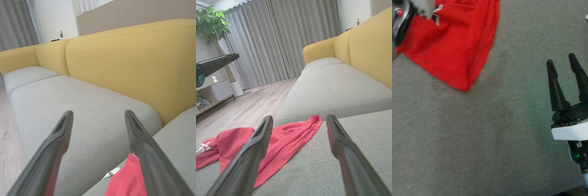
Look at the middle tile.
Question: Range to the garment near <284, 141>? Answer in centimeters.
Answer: 30.0

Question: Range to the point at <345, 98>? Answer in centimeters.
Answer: 56.0

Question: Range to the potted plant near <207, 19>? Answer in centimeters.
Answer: 278.9

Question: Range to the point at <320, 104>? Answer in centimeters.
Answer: 57.9

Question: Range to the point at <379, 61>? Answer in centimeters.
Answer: 70.8

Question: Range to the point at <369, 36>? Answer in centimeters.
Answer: 80.2

